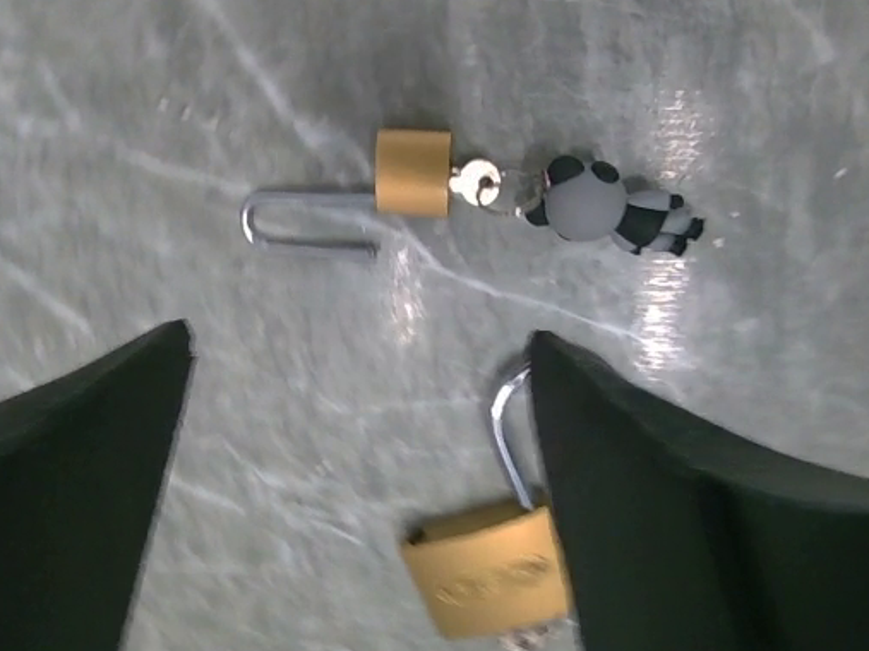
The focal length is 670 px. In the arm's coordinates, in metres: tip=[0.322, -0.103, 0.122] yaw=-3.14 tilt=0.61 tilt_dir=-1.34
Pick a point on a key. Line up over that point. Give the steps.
Key: at (477, 182)
Going straight down, the gripper lands at: (417, 234)
Offset right in the image ≈ 0.022 m
Offset up in the image ≈ 0.021 m
Image right, in the arm's axes = (cos(yaw), sin(yaw)) = (cos(-3.14), sin(-3.14)) = (-1.000, -0.002)
Image up, in the arm's axes = (-sin(yaw), cos(yaw)) = (0.002, -1.000)
Move = offset right * image right + offset up * image up = 0.022 * (-1.000, -0.002) + 0.021 * (0.002, -1.000) = (-0.022, -0.021) m
Goal = tip + move = (0.322, -0.103) + (-0.022, -0.021) = (0.300, -0.124) m
Length of the move = sqrt((-0.022)^2 + (-0.021)^2) = 0.030 m
Lined up before moving (within 0.02 m)? 0.030 >= 0.02, so no
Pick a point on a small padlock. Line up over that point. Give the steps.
Small padlock: at (413, 170)
Going straight down, the gripper lands at: (417, 234)
Offset right in the image ≈ 0.000 m
Offset up in the image ≈ 0.026 m
Image right, in the arm's axes = (cos(yaw), sin(yaw)) = (cos(-3.14), sin(-3.14)) = (-1.000, -0.002)
Image up, in the arm's axes = (-sin(yaw), cos(yaw)) = (0.002, -1.000)
Move = offset right * image right + offset up * image up = 0.000 * (-1.000, -0.002) + 0.026 * (0.002, -1.000) = (0.000, -0.026) m
Goal = tip + move = (0.322, -0.103) + (0.000, -0.026) = (0.322, -0.129) m
Length of the move = sqrt(0.000^2 + (-0.026)^2) = 0.026 m
Lined up before moving (within 0.02 m)? 0.026 >= 0.02, so no
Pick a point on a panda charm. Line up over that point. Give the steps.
Panda charm: at (593, 206)
Going straight down, the gripper lands at: (417, 234)
Offset right in the image ≈ 0.060 m
Offset up in the image ≈ 0.016 m
Image right, in the arm's axes = (cos(yaw), sin(yaw)) = (cos(-3.14), sin(-3.14)) = (-1.000, -0.002)
Image up, in the arm's axes = (-sin(yaw), cos(yaw)) = (0.002, -1.000)
Move = offset right * image right + offset up * image up = 0.060 * (-1.000, -0.002) + 0.016 * (0.002, -1.000) = (-0.060, -0.016) m
Goal = tip + move = (0.322, -0.103) + (-0.060, -0.016) = (0.262, -0.119) m
Length of the move = sqrt((-0.060)^2 + (-0.016)^2) = 0.062 m
Lined up before moving (within 0.02 m)? 0.062 >= 0.02, so no
